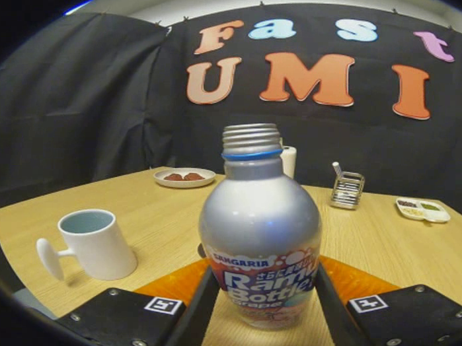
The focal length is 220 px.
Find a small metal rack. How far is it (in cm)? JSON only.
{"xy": [347, 191], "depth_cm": 53.9}
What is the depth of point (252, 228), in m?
0.091
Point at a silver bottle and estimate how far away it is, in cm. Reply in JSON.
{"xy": [260, 234], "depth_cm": 9.1}
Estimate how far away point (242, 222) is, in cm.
9.3
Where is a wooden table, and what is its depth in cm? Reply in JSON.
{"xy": [426, 253], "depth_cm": 29.7}
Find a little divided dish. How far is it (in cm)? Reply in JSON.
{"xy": [423, 209], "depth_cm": 50.1}
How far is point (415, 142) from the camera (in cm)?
69.2
